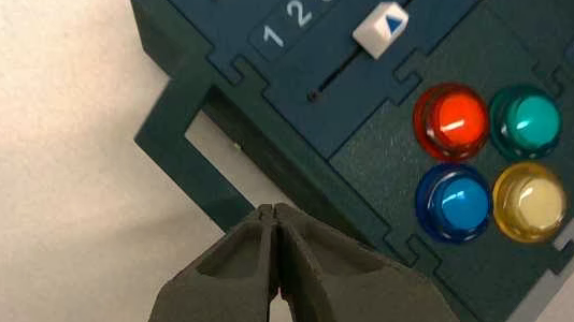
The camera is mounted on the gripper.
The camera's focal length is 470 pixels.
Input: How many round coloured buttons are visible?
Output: Four
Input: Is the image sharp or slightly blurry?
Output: Slightly blurry
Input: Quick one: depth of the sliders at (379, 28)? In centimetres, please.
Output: 17.7
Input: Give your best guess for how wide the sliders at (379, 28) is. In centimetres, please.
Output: 1.4
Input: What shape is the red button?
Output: The red button is round.
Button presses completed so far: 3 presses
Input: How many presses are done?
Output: So far, 3 presses have been completed.
